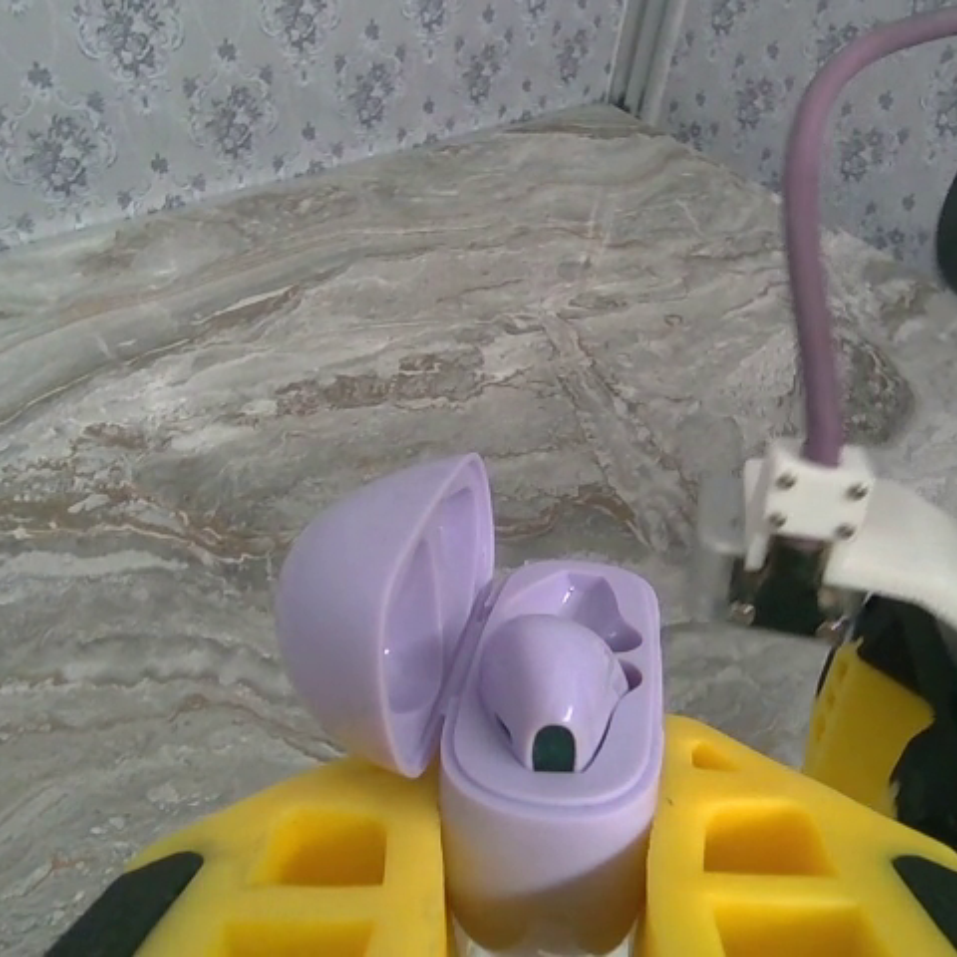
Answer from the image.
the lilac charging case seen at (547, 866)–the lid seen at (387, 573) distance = 0.03 m
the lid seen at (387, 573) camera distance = 0.07 m
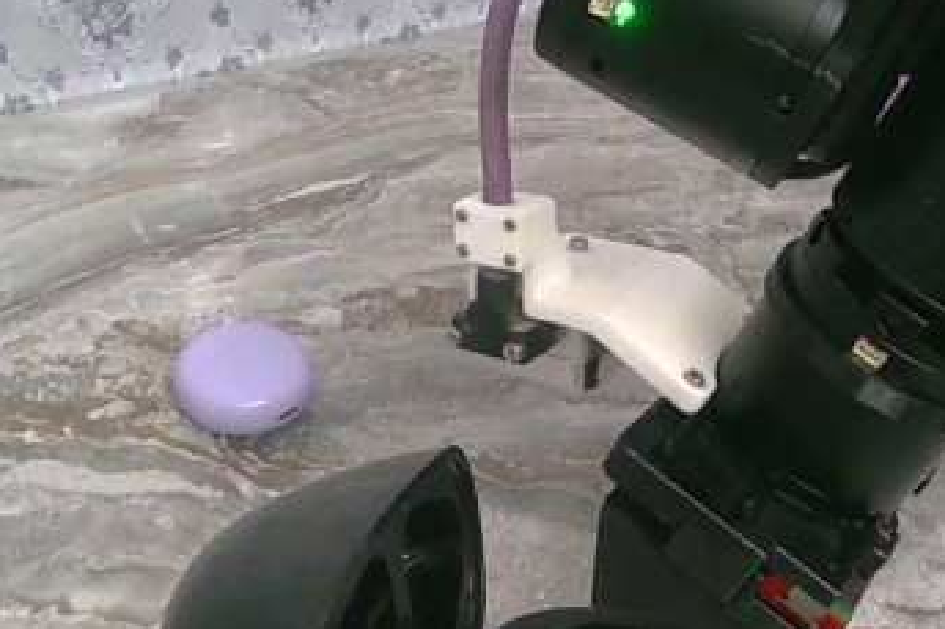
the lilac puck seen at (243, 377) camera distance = 0.39 m
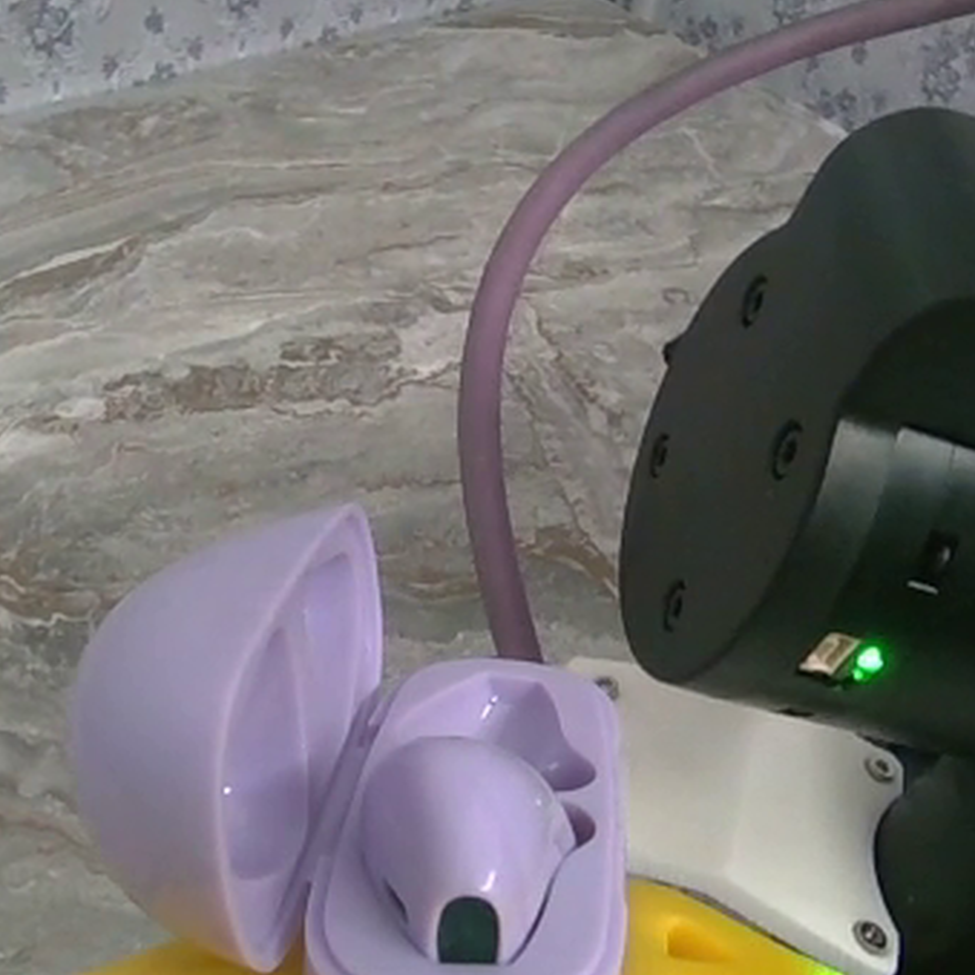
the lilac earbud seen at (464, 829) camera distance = 0.07 m
